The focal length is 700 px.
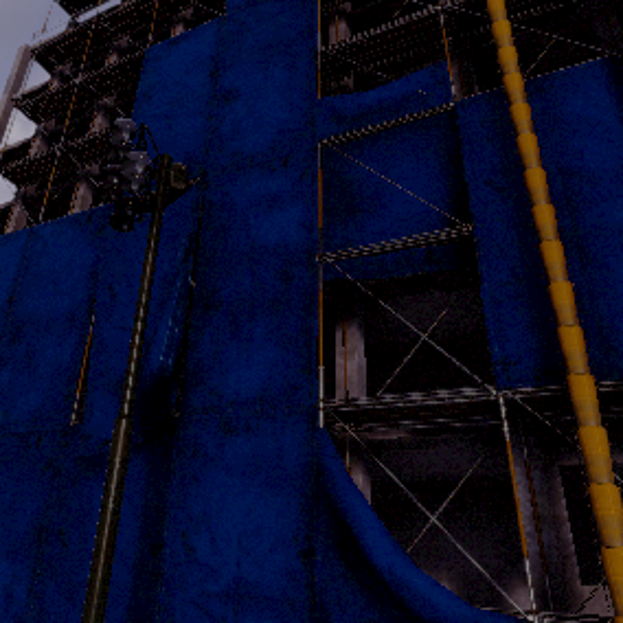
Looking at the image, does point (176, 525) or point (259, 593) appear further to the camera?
point (176, 525)

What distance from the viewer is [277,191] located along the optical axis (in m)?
21.2

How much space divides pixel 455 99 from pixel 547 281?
236 inches

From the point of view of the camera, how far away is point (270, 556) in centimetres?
1703

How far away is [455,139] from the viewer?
1983cm

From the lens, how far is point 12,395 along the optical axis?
22636 millimetres

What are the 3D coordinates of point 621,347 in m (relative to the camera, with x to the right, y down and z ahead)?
(5.81, 0.45, 15.76)

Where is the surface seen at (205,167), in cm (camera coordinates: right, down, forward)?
(-355, -485, 2310)

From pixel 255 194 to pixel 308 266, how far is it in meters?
3.40

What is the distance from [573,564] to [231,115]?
15.4 metres

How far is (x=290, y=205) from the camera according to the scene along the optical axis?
20.8 meters

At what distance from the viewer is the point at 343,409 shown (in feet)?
58.1

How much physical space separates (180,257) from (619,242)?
1153 centimetres

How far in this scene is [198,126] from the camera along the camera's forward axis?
24.2 m

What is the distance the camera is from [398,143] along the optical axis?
20561 millimetres

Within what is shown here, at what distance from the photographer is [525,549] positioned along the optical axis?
15201 millimetres

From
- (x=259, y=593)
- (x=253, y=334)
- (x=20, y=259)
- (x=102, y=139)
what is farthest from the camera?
(x=102, y=139)

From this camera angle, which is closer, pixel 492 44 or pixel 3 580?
pixel 3 580

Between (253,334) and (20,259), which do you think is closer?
(253,334)

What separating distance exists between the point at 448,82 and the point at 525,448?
962 centimetres

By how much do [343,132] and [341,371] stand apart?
6.88 metres

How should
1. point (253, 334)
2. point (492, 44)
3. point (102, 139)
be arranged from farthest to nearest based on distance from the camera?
1. point (102, 139)
2. point (492, 44)
3. point (253, 334)

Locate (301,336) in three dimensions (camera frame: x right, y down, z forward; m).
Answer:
(-0.37, 0.51, 18.88)
